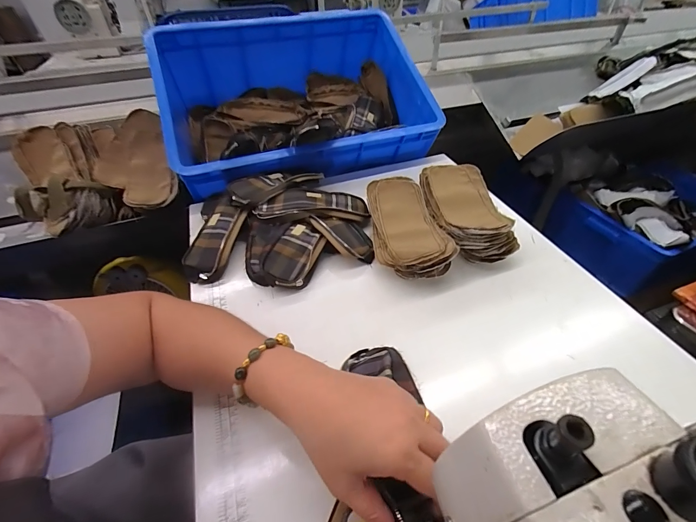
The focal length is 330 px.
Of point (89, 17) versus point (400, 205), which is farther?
point (89, 17)

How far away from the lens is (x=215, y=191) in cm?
58.8

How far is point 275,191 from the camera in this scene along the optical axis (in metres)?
0.522

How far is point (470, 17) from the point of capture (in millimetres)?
1369

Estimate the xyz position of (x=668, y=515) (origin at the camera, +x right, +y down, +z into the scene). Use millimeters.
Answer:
(93, 74, 94)

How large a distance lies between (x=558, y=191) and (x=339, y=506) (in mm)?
1197

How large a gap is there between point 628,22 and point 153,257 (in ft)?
5.396

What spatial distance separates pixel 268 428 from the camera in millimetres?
321

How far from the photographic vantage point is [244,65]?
73.4 centimetres

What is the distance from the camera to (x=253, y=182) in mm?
542

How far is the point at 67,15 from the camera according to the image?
3.823 ft

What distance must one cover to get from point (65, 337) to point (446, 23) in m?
1.704

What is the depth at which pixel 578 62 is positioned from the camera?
3.602ft

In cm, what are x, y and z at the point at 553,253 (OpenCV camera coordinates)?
(31.3, -1.2, 49.5)

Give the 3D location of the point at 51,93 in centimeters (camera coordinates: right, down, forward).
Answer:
(-65.1, -36.7, 71.6)

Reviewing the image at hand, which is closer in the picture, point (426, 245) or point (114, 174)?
point (426, 245)

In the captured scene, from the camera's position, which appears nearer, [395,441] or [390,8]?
[395,441]

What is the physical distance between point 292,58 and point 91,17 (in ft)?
3.434

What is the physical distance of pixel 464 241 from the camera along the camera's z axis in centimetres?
45.0

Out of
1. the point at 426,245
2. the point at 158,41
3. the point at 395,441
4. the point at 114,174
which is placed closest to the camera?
the point at 395,441

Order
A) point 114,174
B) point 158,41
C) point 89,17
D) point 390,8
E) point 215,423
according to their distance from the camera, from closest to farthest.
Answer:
1. point 215,423
2. point 114,174
3. point 158,41
4. point 89,17
5. point 390,8

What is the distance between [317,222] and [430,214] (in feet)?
0.579

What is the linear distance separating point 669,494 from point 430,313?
1.100ft
